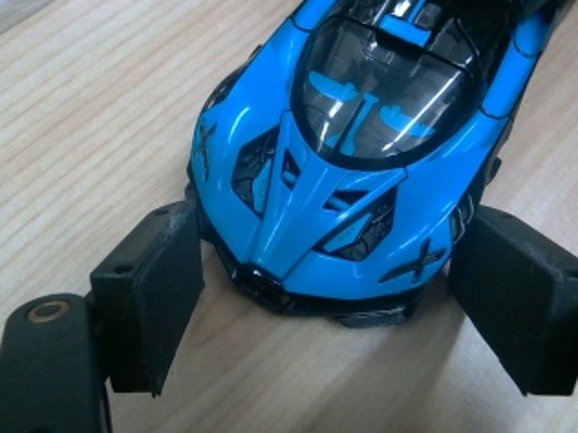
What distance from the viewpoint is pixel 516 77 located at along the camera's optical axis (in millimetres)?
91

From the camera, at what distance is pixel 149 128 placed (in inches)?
4.82

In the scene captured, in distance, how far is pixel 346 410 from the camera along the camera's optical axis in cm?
9.4

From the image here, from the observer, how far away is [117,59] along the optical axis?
0.132 metres

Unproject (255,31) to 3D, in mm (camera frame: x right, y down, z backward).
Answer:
(-12, -63, -135)

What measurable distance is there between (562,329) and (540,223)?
56mm

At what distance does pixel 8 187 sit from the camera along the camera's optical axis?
0.381ft

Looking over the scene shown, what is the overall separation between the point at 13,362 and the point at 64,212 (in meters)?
0.071

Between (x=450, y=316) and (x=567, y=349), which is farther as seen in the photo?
(x=450, y=316)

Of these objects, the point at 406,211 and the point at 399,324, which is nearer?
the point at 406,211

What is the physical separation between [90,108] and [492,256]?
0.397 ft

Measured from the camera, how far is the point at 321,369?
3.83 inches

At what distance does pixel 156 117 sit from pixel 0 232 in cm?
5.5

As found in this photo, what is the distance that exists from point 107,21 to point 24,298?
0.316ft

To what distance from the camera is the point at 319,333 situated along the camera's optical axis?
3.95 inches

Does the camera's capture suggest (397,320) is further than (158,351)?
Yes

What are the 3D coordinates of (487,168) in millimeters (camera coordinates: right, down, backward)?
(42, -10, -83)

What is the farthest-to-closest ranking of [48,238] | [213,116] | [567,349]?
1. [48,238]
2. [213,116]
3. [567,349]

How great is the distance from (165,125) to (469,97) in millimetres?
86

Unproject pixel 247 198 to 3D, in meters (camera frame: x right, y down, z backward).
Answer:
(-0.009, -0.004, -0.083)

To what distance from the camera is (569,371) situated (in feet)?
0.216

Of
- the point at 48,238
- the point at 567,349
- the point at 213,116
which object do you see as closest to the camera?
the point at 567,349

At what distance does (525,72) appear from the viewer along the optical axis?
0.306ft
